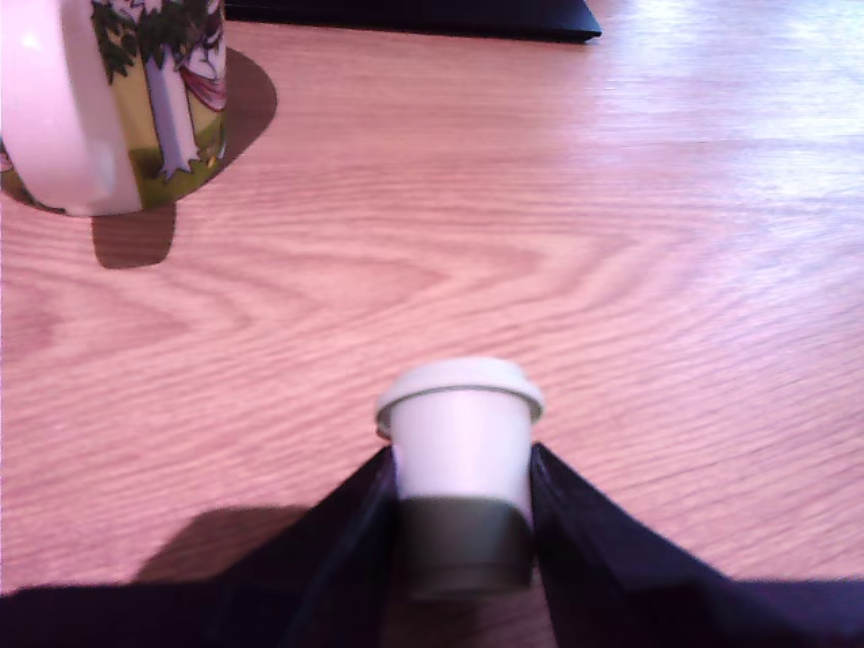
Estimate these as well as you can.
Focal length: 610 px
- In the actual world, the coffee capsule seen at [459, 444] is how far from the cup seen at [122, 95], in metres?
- Around 0.117 m, point to point.
